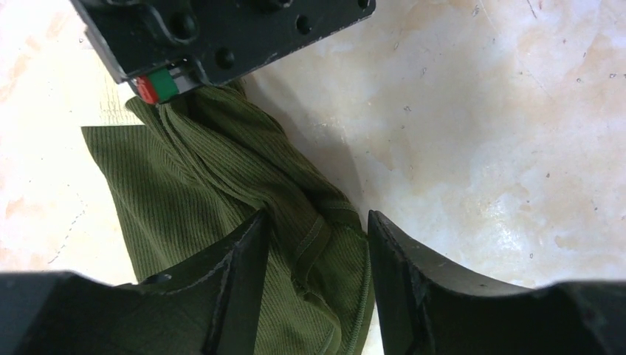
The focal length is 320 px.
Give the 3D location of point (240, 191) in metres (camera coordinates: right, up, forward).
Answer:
(-0.035, -0.006, 0.144)

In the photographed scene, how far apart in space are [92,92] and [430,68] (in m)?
0.181

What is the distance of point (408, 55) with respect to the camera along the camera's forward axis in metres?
0.148

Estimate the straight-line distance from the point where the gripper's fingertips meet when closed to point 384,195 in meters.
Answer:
0.037

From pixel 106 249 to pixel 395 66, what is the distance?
19.8 cm

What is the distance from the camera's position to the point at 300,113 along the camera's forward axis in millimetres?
161

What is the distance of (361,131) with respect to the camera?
0.516ft

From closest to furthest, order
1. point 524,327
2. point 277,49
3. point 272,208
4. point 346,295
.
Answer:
1. point 524,327
2. point 277,49
3. point 272,208
4. point 346,295

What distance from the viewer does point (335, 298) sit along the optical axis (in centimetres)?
16.8

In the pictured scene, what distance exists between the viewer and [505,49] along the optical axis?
14.1 centimetres

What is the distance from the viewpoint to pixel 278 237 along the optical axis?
0.494 ft

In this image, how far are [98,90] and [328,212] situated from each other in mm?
144

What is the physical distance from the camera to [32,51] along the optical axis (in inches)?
7.02

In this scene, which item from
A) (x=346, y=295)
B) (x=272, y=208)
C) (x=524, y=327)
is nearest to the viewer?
(x=524, y=327)

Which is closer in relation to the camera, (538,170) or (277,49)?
(277,49)

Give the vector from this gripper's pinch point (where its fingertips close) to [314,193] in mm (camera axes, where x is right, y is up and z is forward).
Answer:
(-2, 12, 4)

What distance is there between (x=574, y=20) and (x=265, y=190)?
0.499 ft

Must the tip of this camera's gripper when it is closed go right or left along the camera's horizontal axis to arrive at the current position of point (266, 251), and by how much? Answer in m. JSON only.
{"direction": "left", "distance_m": 0.021}

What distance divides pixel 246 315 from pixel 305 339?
98 millimetres

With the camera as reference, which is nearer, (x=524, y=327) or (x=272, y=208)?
(x=524, y=327)

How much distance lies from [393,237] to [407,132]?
66 mm

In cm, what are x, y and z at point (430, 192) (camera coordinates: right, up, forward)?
(5.5, -0.7, 15.8)

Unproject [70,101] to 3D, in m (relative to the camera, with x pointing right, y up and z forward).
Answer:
(-0.142, 0.043, 0.180)

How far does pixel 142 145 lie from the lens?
15.8 centimetres

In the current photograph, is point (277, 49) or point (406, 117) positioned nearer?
point (277, 49)

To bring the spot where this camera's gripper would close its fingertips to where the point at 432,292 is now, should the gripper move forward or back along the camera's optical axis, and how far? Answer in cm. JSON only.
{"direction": "back", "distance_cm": 8.8}

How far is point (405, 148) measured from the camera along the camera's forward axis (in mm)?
155
